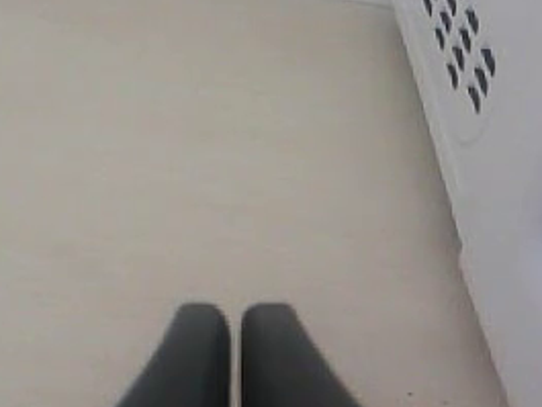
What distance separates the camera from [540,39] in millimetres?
401

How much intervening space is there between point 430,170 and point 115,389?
9.07 inches

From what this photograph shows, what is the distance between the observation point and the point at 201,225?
17.79 inches

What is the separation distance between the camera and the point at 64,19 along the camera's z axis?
583mm

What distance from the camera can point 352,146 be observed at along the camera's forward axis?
1.752ft

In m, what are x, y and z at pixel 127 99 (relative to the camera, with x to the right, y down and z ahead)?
(-0.076, -0.055, 0.527)

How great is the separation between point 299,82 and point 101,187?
0.535ft

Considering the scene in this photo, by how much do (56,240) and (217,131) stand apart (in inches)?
4.92

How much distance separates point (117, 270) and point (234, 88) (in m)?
0.172

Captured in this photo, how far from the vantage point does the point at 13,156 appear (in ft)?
1.526

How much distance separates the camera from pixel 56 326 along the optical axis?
0.384 m

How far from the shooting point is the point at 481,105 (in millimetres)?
460

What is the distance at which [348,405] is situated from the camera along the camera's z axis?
0.088 metres

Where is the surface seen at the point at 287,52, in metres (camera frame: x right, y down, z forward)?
(0.010, -0.092, 0.605)

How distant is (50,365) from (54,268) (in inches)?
2.11

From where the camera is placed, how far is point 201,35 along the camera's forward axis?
1.968ft

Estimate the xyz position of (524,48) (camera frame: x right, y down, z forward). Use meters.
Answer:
(0.105, -0.064, 0.417)
